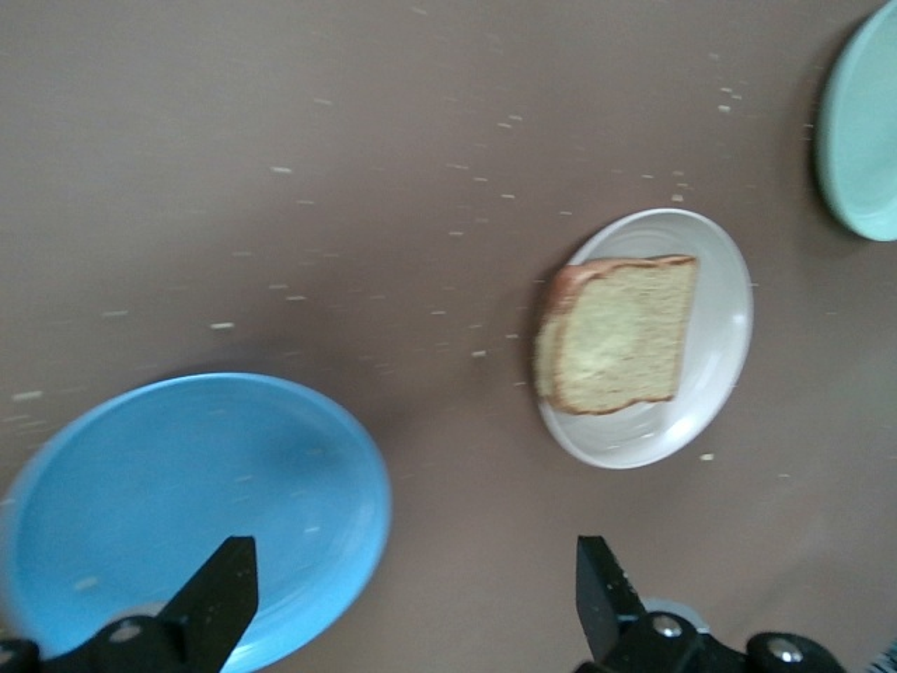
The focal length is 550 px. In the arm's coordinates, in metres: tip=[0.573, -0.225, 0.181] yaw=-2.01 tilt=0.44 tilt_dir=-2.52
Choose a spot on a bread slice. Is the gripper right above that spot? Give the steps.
Bread slice: at (611, 335)
Where the gripper would land: (318, 362)
Offset right in the image ≈ 0.194 m
Offset up in the image ≈ 0.001 m
Image right, in the arm's axes = (cos(yaw), sin(yaw)) = (cos(-2.01), sin(-2.01)) = (-0.425, -0.905)
Image up, in the arm's axes = (-sin(yaw), cos(yaw)) = (0.905, -0.425)
Move = offset right · image right + offset up · image up = 0.194 · (-0.425, -0.905) + 0.001 · (0.905, -0.425) = (-0.082, -0.176) m
Goal = tip + move = (0.573, -0.225) + (-0.082, -0.176) = (0.491, -0.401) m
Distance to move = √((-0.082)² + (-0.176)²) = 0.194 m
Lined up (within 0.02 m)? 0.194 ≥ 0.02, so no
